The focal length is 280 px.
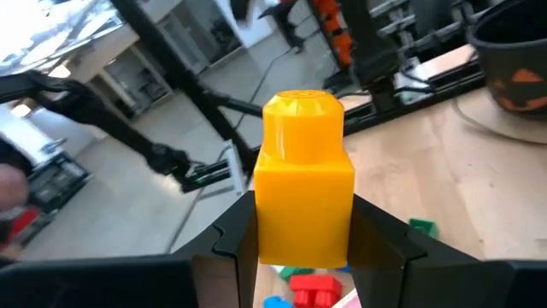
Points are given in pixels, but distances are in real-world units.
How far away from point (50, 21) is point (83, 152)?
7.216ft

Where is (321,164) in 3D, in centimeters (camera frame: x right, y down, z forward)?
(1.5, 0.3, 8.6)

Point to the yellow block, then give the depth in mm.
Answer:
(303,174), 85 mm

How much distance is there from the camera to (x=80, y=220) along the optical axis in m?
4.051

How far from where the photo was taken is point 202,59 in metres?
5.645

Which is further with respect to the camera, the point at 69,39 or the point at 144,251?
the point at 69,39

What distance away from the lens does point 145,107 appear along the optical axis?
219.74 inches

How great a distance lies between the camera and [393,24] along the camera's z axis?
1.855 meters

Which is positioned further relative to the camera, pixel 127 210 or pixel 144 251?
pixel 127 210

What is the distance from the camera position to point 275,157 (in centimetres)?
8.9

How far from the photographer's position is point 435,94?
520 mm

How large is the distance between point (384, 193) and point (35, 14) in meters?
5.282

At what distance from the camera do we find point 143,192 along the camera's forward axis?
3.551 metres

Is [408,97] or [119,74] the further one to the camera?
[119,74]

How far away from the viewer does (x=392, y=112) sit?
1.842 ft

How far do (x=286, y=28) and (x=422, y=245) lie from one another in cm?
413.0

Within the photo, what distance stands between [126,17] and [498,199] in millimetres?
678

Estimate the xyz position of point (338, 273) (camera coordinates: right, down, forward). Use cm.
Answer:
(8.8, 16.2, 38.0)
